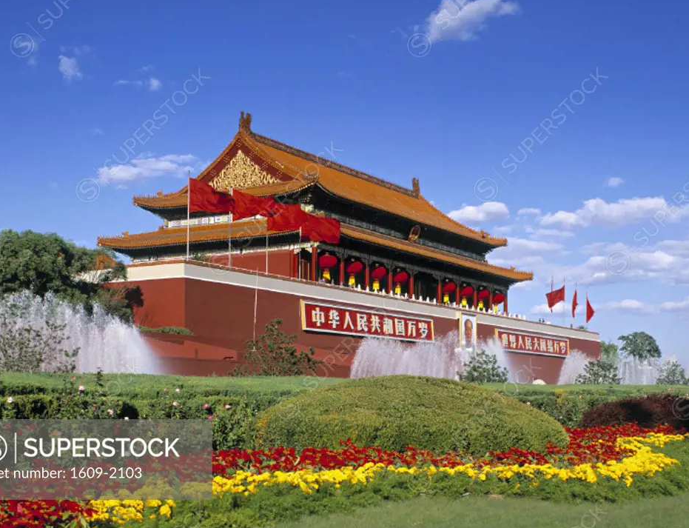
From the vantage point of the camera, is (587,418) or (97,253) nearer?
(587,418)

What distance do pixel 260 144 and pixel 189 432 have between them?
2540cm

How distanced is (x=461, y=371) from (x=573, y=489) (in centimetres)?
2566

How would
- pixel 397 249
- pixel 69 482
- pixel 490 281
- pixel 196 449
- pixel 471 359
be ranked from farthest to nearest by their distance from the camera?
pixel 490 281
pixel 397 249
pixel 471 359
pixel 196 449
pixel 69 482

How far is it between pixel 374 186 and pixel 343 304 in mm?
12038

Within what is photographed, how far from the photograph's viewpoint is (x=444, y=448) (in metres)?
9.38

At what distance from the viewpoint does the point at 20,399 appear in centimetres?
839

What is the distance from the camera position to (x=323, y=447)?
923cm

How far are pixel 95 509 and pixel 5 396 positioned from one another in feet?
10.6

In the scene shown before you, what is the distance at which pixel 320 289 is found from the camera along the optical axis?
28.5m

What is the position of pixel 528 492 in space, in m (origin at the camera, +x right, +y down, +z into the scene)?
(1.79, 2.23, 8.04)

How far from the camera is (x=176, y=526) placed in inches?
229

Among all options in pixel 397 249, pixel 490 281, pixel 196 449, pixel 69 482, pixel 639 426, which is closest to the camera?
pixel 69 482

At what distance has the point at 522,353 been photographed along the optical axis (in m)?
39.7

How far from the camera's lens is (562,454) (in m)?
9.16

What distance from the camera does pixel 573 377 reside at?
137 ft

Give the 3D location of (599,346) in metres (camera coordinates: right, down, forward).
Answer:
(14.80, 4.82, 48.02)

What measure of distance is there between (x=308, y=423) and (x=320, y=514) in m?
2.58

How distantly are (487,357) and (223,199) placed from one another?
29.9 ft

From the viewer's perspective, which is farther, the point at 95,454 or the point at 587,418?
the point at 587,418

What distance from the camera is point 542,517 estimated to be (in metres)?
7.06

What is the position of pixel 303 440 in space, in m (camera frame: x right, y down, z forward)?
(-0.47, 2.01, 9.41)

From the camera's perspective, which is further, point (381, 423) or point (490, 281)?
point (490, 281)
